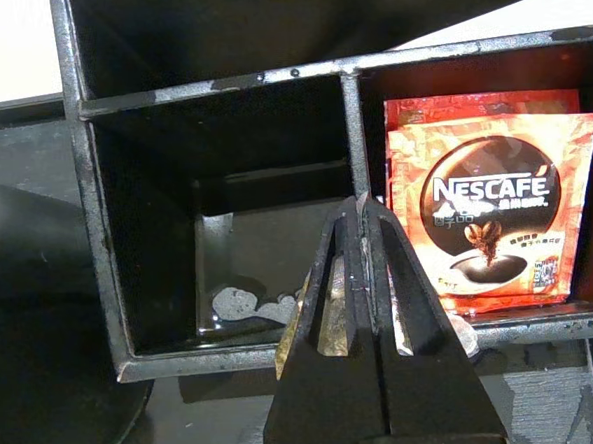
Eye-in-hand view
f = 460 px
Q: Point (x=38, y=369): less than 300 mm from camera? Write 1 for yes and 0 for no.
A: 1
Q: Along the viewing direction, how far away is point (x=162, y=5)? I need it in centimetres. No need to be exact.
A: The depth is 14 cm.
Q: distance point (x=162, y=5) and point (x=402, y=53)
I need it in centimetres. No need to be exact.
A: Just about 7 cm.
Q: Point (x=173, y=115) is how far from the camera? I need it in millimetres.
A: Point (x=173, y=115) sits about 138 mm away.
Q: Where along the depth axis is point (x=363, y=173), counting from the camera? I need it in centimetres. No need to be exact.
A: I'd say 13 cm.
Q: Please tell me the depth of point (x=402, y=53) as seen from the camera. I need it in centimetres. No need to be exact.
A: About 12 cm.
